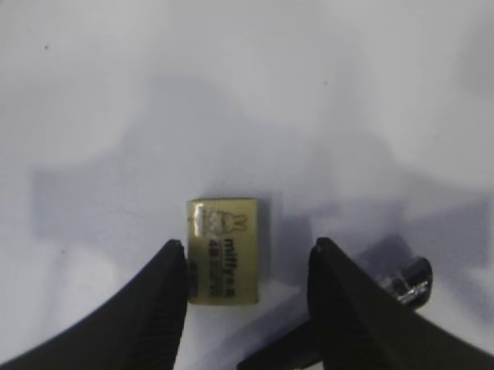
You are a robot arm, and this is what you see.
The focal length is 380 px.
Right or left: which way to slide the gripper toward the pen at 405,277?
Right
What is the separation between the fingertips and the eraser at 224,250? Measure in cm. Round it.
Roughly 1 cm
